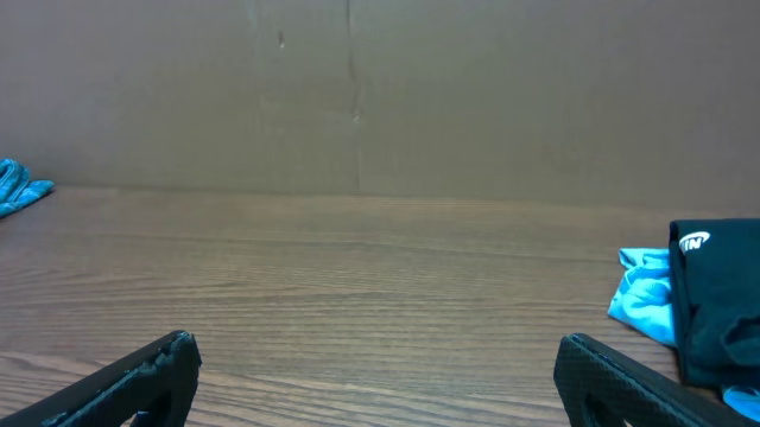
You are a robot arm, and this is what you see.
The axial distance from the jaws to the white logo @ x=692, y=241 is 0.24 m.
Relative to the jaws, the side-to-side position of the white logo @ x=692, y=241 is 0.29 m to the right.
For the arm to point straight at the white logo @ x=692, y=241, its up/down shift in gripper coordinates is 0.10 m down.
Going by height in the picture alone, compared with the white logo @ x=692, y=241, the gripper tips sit lower.
